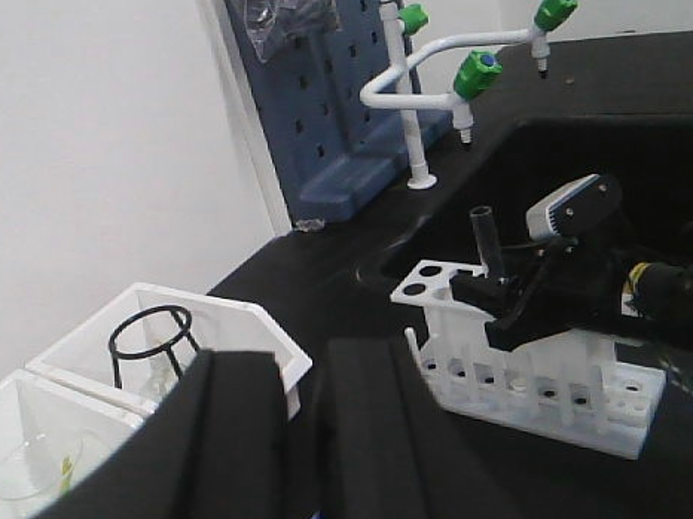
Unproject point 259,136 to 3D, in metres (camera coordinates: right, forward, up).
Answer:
(-0.121, 1.020, 0.173)

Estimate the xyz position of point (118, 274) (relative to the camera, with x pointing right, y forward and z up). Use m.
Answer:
(-0.279, 0.892, -0.019)

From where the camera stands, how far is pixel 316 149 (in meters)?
1.096

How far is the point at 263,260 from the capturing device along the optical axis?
1.031m

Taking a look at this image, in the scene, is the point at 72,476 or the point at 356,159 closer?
the point at 72,476

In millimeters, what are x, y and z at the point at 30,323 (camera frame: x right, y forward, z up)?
(-348, 804, -71)

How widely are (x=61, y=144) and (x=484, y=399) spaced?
52.1 cm

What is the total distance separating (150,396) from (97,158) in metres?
0.305

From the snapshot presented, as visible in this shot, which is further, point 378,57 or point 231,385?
point 378,57

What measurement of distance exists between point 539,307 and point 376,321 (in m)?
0.346

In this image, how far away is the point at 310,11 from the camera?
0.961 m

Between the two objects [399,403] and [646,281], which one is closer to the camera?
[399,403]

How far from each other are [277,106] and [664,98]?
2.028 ft

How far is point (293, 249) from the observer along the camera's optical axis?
41.06 inches

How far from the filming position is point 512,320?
524 mm

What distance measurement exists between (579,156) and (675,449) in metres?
0.667

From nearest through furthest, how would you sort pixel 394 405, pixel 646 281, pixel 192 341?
pixel 394 405
pixel 646 281
pixel 192 341

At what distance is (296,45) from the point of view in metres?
1.036

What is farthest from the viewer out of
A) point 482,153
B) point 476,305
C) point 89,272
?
point 482,153

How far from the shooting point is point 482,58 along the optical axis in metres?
0.827

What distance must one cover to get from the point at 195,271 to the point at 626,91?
773 mm

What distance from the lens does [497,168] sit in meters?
1.170

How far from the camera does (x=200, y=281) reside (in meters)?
1.006
